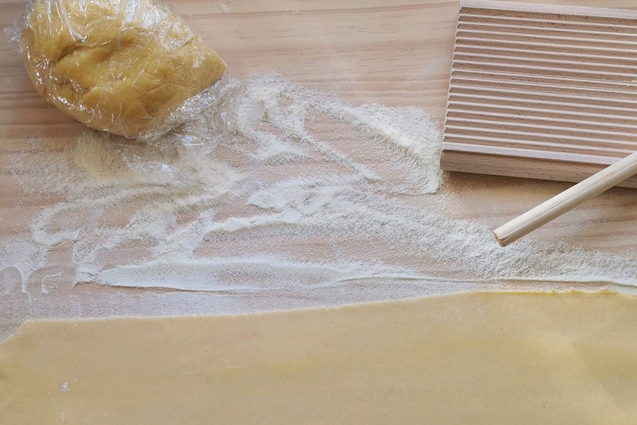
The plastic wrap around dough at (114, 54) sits 47.2 cm from the camera.
